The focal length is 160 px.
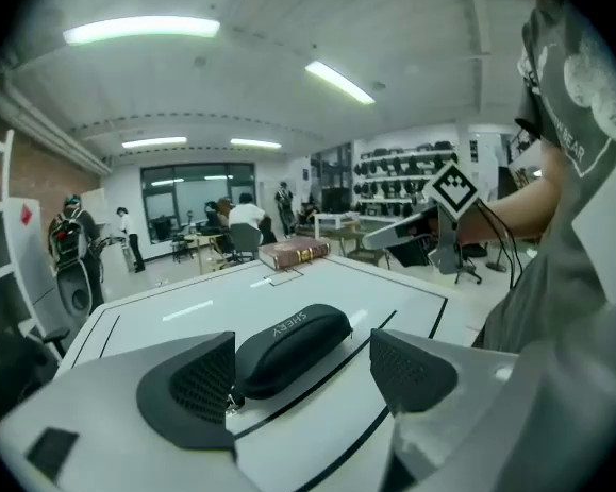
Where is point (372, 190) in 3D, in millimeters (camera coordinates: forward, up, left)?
(2995, 1108, -1289)

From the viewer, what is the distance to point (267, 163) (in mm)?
5250

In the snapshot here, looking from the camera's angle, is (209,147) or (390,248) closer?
(390,248)

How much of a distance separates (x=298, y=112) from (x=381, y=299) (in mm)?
3664

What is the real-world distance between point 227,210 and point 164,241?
120.05 inches

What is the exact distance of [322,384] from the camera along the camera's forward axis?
15.0 cm

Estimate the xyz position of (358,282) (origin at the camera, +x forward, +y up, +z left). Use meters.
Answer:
(0.380, -0.089, -0.123)

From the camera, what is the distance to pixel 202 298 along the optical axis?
33.9 cm

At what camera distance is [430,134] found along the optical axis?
7.783 ft

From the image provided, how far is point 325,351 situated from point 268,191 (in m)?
5.327

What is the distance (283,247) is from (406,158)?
2.949 meters

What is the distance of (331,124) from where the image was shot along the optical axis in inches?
126.28

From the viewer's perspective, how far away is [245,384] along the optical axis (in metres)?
0.119

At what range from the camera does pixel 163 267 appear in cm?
278.2

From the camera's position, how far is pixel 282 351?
14.8 centimetres

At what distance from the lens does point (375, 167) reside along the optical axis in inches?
111.55

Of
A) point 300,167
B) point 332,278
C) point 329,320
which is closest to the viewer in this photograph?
point 329,320

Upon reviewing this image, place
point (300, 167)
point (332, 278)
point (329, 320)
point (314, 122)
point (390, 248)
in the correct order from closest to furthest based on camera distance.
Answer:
point (329, 320)
point (390, 248)
point (332, 278)
point (314, 122)
point (300, 167)

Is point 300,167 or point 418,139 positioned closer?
point 418,139

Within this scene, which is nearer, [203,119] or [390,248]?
[390,248]

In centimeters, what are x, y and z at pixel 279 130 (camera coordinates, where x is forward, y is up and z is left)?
(333.6, 276.9, 67.5)

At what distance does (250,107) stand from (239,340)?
3.574 m

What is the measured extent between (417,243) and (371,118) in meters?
3.864
